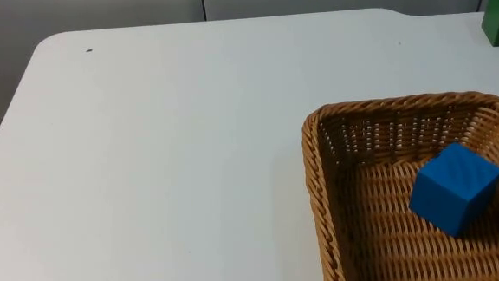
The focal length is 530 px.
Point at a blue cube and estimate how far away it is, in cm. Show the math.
Position in the image: (456, 186)
Endpoints: (431, 223), (475, 153)
Apparent size = √((475 - 431)² + (223 - 153)²) = 83 px
True size ≈ 7.1 cm
Distance from the camera = focal length · true size / apparent size = 530 · 7.1 / 83 = 45.3 cm
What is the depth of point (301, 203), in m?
0.530
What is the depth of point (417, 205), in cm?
48.6
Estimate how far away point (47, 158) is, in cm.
60.7
